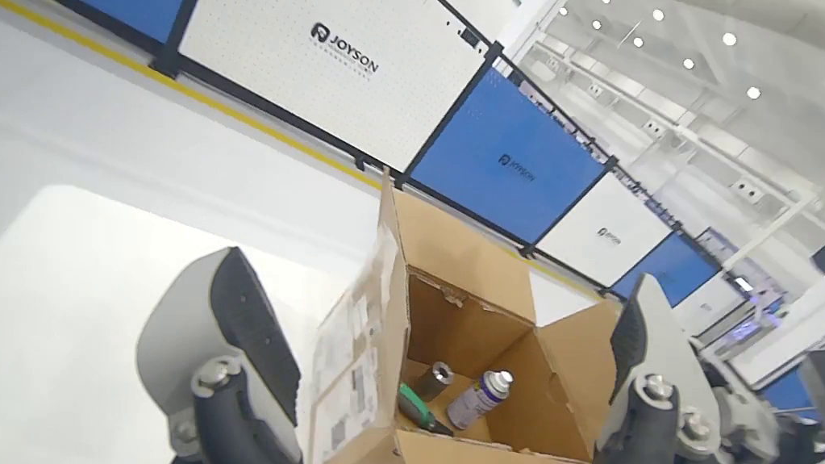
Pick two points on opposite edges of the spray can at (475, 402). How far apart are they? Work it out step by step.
Real span: about 10.8 cm
Opposite edges: (452, 424), (509, 372)
Apparent span = sqrt((509 - 452)^2 + (424 - 372)^2) = 77 px
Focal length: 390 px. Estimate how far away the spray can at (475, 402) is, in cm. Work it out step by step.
Depth = focal length * real span / apparent span = 390 * 10.8 / 77 = 54.7 cm
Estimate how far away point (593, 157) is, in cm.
313.3
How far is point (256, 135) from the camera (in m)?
2.158
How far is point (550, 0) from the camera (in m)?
6.863
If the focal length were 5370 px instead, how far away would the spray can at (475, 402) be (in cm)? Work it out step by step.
Depth = focal length * real span / apparent span = 5370 * 10.8 / 77 = 753.2 cm
